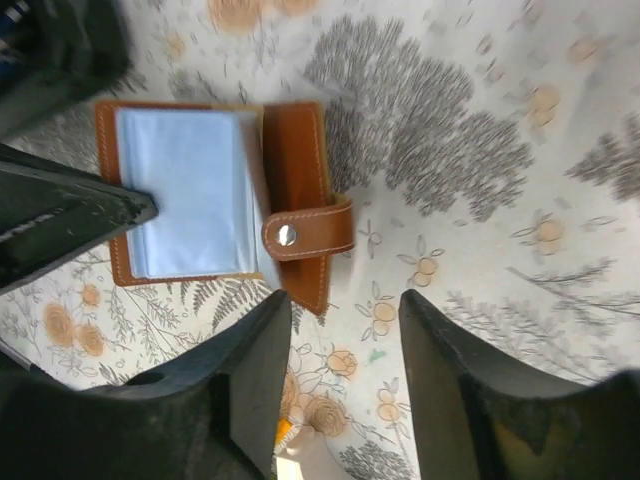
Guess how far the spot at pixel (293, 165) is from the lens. 8.1 inches
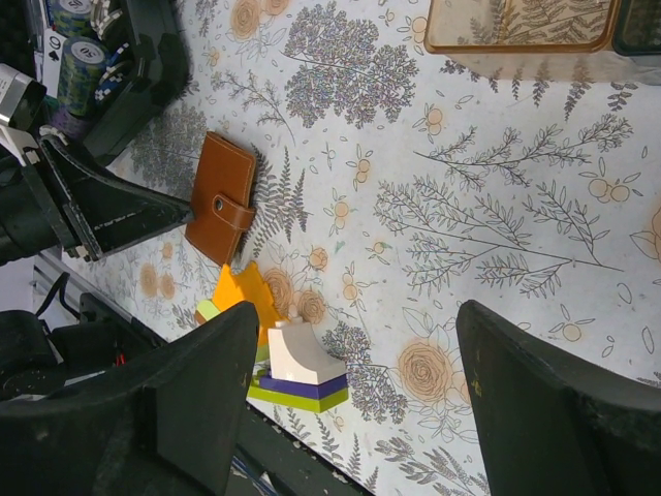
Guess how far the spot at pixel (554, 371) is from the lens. 3.2 inches
